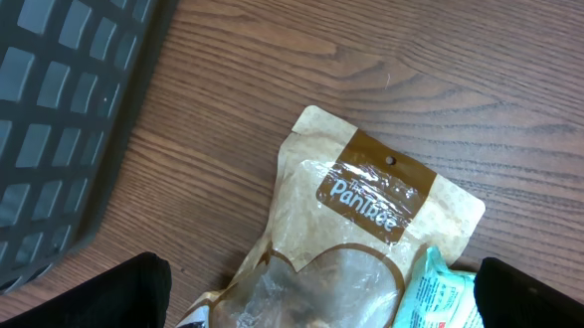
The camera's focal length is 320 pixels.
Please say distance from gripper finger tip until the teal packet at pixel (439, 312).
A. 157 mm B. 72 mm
A
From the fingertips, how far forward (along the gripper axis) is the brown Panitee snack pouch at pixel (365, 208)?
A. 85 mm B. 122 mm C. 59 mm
B
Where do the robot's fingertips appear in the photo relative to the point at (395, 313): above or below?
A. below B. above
B
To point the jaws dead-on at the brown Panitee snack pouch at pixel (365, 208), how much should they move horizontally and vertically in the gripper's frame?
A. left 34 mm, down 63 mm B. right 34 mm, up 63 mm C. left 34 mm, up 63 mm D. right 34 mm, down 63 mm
D
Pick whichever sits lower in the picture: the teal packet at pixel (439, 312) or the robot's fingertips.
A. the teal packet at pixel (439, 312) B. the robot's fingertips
A
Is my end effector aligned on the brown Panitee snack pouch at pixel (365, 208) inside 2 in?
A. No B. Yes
A
